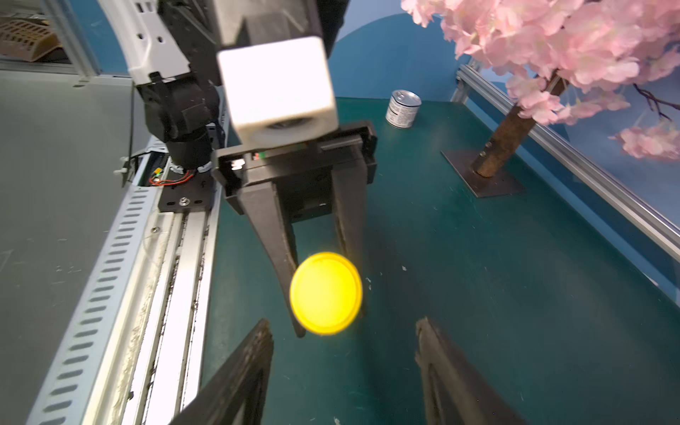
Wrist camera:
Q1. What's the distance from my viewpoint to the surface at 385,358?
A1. 279 millimetres.

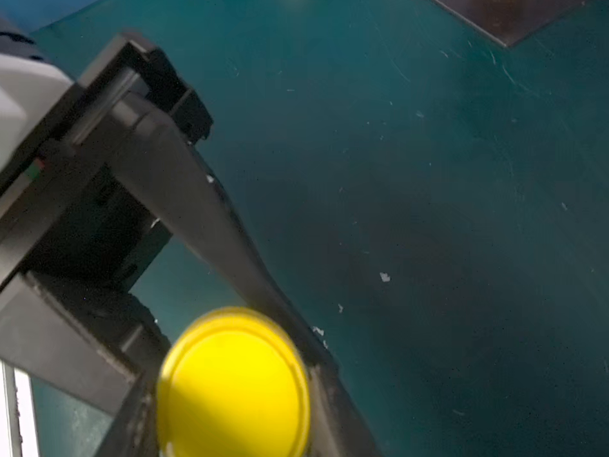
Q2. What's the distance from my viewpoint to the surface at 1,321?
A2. 103 millimetres.

